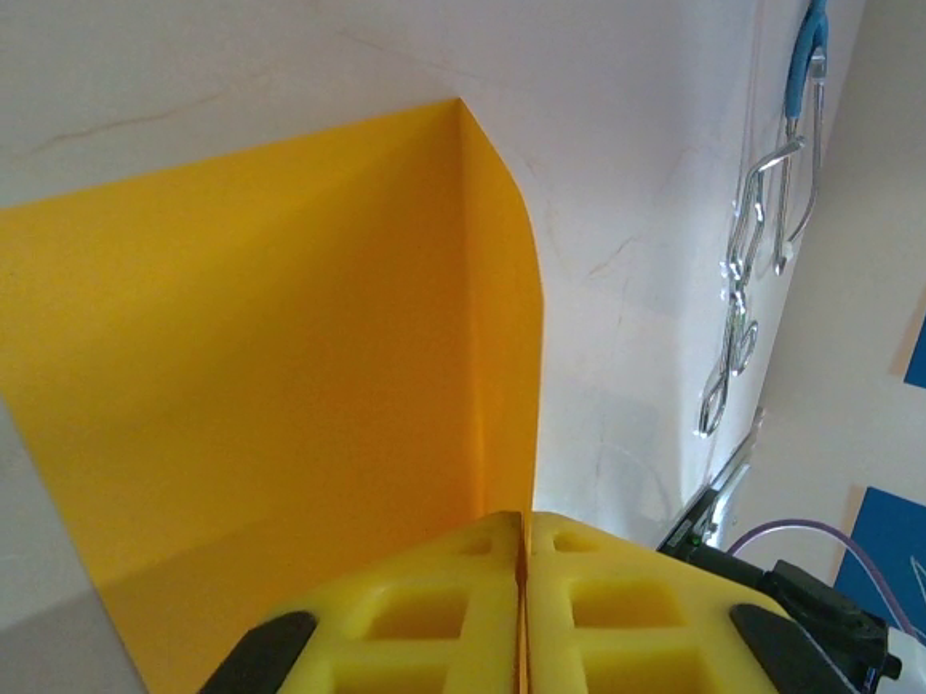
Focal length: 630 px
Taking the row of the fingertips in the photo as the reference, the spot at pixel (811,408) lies above it.
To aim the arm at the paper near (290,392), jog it 4.5 cm left and 0.5 cm up.
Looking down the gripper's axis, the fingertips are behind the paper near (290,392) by 3.3 cm.
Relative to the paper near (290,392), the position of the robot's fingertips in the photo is lower.
